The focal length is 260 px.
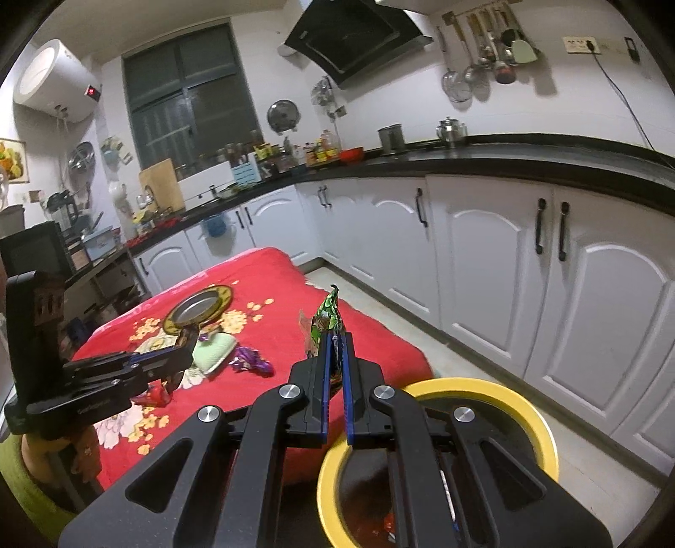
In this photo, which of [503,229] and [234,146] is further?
[234,146]

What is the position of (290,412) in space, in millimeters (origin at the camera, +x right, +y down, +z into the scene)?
(-14, 43, 74)

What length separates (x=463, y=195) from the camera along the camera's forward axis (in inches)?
23.30

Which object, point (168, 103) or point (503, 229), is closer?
point (503, 229)

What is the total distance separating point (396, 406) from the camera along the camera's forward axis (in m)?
0.073

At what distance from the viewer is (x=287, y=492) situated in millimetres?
250

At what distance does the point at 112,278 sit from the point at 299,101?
7.037 ft

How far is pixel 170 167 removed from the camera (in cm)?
171.0

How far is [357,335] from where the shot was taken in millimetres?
358

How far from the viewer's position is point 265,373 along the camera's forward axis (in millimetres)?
334

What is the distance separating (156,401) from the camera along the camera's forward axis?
0.971 ft

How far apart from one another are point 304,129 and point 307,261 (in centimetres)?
124.7

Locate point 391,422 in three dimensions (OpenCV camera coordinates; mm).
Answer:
(17, 45, 69)

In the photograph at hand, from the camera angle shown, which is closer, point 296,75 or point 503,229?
point 503,229

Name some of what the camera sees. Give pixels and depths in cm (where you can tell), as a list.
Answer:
- green snack packet (327, 321): 13.3 cm
- bin (544, 426)

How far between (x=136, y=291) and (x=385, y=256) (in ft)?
4.816

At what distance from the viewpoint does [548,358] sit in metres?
0.496

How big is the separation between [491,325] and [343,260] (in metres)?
1.045
